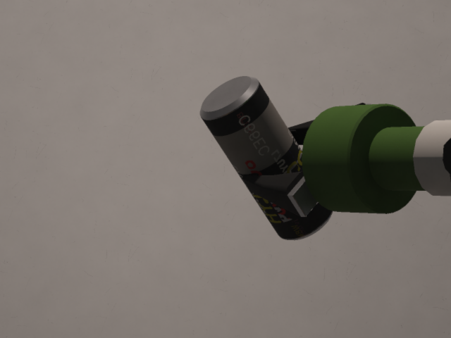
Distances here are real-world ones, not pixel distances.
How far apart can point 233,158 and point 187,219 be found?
1101 mm

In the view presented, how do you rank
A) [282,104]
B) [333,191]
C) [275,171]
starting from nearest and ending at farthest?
1. [333,191]
2. [275,171]
3. [282,104]

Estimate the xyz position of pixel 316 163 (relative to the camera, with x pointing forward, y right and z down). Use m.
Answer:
(0.922, 0.066, -0.004)

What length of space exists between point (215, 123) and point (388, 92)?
4.205 feet

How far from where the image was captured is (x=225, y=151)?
3.293 feet

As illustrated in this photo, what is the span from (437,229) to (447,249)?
0.130 feet

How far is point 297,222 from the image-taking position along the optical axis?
40.20 inches

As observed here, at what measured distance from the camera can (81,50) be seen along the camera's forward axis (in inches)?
88.75

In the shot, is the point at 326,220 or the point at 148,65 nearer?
the point at 326,220

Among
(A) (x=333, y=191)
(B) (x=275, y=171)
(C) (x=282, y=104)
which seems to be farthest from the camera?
(C) (x=282, y=104)

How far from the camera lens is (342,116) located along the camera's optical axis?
922 millimetres

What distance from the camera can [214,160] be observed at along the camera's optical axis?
2.152 meters

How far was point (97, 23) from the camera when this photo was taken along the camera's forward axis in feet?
7.492

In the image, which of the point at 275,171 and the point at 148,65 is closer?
the point at 275,171

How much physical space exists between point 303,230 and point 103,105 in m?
1.216

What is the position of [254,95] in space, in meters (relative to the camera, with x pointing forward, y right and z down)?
(0.980, 0.022, -0.056)

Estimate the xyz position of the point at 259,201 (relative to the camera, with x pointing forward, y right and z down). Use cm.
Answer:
(102.3, 2.7, 2.6)

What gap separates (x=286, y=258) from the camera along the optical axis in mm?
2067

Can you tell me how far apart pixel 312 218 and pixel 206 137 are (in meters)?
1.160

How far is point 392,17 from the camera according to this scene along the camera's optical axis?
230.7 centimetres

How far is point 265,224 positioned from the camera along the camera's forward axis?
2.095 metres

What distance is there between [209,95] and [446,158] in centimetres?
24.0
